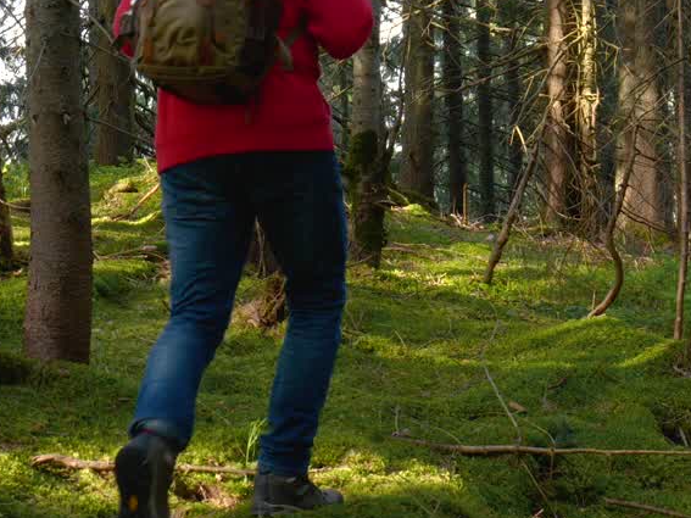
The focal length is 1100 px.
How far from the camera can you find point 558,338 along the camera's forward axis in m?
7.32

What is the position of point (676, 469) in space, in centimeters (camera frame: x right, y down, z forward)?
(143, 91, 505)

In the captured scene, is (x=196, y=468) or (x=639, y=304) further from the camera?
(x=639, y=304)

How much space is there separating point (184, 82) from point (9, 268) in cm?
520

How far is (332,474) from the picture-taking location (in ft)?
14.2

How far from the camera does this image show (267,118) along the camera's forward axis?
3.38 m

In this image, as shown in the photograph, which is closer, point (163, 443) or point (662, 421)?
point (163, 443)

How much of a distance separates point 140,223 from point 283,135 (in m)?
7.68

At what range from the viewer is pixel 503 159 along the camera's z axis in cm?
3123

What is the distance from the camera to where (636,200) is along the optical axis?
14.7 m

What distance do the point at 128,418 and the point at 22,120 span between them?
2.11 meters

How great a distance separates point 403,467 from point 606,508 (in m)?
0.86

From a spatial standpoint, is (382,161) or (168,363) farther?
(382,161)

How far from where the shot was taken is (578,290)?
9.59 metres

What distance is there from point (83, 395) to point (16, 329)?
1.89m

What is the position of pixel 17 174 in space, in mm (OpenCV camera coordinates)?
(-4641, -1182, 15156)

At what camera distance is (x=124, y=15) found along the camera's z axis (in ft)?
11.8

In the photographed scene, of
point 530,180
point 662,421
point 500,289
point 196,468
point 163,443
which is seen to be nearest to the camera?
point 163,443

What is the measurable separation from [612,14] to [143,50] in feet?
35.0

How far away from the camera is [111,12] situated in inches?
621

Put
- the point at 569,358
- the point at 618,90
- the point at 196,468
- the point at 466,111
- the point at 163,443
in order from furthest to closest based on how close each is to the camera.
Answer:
1. the point at 466,111
2. the point at 618,90
3. the point at 569,358
4. the point at 196,468
5. the point at 163,443

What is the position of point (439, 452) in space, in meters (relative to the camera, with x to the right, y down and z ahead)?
(0.39, 0.83, 4.87)

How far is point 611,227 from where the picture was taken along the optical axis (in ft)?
23.7
